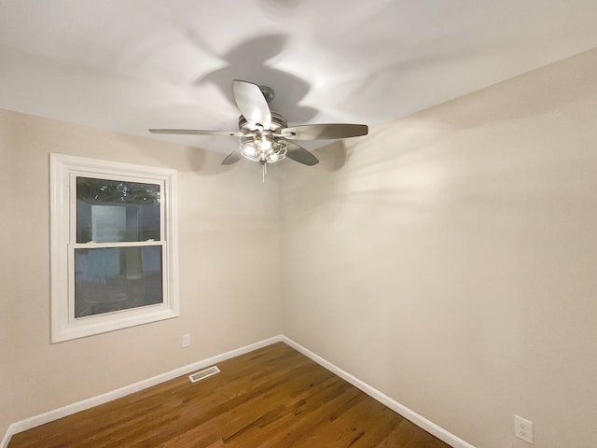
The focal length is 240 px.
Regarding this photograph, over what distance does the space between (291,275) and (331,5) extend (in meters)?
2.63

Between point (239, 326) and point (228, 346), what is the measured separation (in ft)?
0.81

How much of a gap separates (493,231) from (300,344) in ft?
7.79

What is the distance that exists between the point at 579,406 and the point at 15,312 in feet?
11.7

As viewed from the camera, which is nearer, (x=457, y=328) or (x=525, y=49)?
(x=525, y=49)

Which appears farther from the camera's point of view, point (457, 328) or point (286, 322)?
point (286, 322)

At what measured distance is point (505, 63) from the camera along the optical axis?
1307 millimetres

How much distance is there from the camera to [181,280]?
8.17ft

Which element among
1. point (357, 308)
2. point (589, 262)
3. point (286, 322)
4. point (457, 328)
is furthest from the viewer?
point (286, 322)

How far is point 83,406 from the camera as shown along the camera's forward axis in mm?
1970

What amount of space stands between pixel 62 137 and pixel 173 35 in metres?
1.59

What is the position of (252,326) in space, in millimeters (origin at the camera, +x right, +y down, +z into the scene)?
(-579, 1281, 2988)

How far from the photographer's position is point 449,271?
1.67 meters

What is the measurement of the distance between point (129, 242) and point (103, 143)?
92cm

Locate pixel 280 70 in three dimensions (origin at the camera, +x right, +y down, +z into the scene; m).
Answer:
(-0.10, -0.88, 1.36)

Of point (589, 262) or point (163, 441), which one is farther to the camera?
point (163, 441)

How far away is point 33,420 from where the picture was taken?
179 centimetres

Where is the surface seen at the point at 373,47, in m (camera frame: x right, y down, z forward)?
(0.37, -0.88, 1.18)

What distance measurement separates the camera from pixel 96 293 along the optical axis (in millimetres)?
2143

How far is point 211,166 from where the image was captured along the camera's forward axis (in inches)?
106

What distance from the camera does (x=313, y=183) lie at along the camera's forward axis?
2717 mm

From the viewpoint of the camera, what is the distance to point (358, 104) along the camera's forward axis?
67.9 inches

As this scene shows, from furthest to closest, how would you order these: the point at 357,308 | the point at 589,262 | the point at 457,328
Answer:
1. the point at 357,308
2. the point at 457,328
3. the point at 589,262
